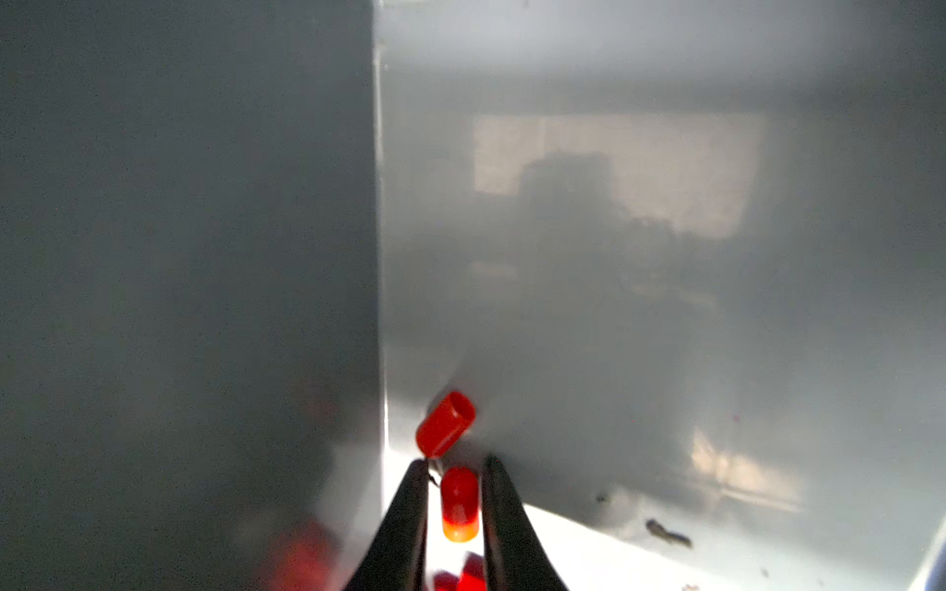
### How long is it, the tiny bright red cylindrical sleeve at (451, 417) in cm?
2.0cm

